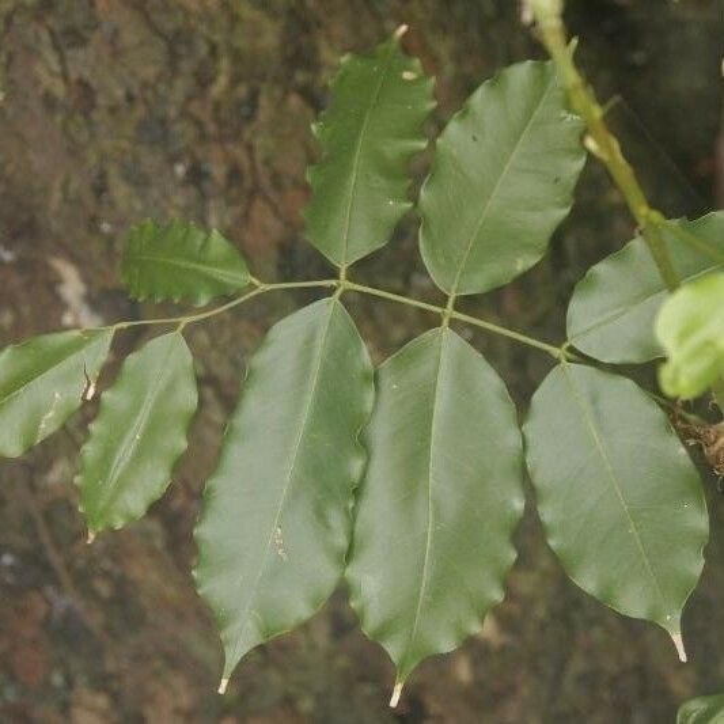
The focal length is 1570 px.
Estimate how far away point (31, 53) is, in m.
0.47
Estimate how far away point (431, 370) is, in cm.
36.9
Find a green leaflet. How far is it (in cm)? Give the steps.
Pixel: (285, 481)
Edges: (223, 688), (332, 299)
Apparent span = √((332 - 223)² + (688 - 299)²) = 404 px
Real span ≈ 9.3 cm
Distance = focal length · real span / apparent span = 1570 · 9.3 / 404 = 36.1 cm
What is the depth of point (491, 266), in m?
0.37
